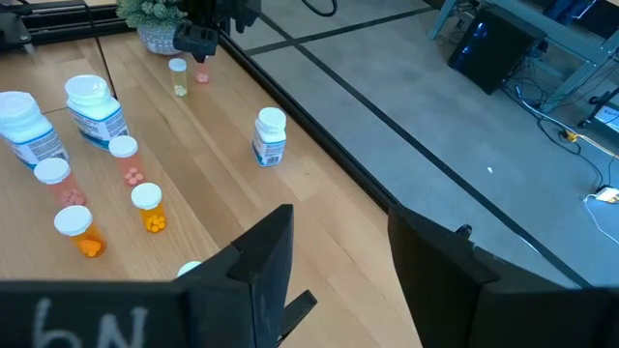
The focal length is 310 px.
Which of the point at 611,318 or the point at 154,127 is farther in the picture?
the point at 154,127

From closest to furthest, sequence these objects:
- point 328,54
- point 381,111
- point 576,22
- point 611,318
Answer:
1. point 611,318
2. point 381,111
3. point 328,54
4. point 576,22

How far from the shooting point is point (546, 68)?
3.030 meters

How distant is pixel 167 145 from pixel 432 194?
155.6cm

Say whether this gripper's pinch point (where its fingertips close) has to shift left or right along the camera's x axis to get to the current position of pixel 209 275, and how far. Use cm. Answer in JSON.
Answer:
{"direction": "left", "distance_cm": 3.0}

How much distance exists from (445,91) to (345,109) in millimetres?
993

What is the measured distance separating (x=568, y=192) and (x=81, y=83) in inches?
101.32

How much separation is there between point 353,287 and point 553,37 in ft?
10.903

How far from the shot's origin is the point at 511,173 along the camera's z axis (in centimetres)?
199.7

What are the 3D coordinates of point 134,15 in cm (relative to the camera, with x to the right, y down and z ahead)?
(-29.5, -26.4, 51.8)

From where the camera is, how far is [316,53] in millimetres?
2379

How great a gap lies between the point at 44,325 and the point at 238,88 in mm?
598

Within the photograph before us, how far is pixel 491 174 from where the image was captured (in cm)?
195.4

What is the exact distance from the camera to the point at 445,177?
6.039 feet

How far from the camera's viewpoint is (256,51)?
2219 mm

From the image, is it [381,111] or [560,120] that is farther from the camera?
[560,120]

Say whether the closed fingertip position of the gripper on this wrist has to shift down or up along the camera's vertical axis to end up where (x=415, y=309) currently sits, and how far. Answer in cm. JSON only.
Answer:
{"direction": "down", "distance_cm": 2.0}

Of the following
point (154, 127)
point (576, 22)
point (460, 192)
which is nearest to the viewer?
point (154, 127)

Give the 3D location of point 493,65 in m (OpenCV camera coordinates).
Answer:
(1.555, -0.904, 2.592)

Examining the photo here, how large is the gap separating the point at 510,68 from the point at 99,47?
2884 mm

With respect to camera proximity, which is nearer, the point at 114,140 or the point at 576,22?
the point at 114,140

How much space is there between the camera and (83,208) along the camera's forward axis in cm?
27.6

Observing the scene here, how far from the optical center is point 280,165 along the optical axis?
0.500 meters

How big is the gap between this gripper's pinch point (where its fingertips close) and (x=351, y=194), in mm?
391

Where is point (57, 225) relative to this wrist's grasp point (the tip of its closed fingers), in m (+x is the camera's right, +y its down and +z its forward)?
(-0.227, 0.027, 0.154)

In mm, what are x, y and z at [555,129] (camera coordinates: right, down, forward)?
(1997, -351, 2485)

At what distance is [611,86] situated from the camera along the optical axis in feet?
9.343
